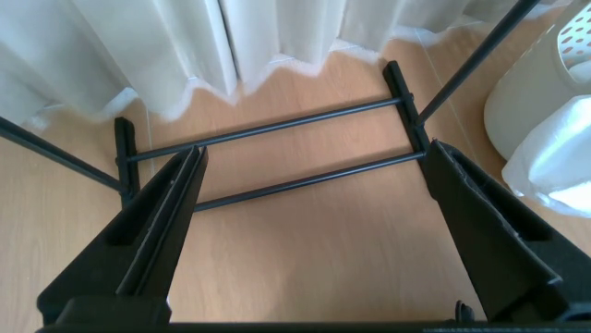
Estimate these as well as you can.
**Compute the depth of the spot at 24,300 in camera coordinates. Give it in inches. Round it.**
27 inches.

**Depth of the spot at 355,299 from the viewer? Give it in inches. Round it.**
27 inches.

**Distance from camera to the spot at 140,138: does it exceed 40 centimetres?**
Yes.

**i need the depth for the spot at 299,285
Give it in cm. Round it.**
69 centimetres.

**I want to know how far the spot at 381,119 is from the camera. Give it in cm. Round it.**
84 centimetres.

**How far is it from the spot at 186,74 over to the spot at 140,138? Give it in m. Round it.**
0.21 metres.

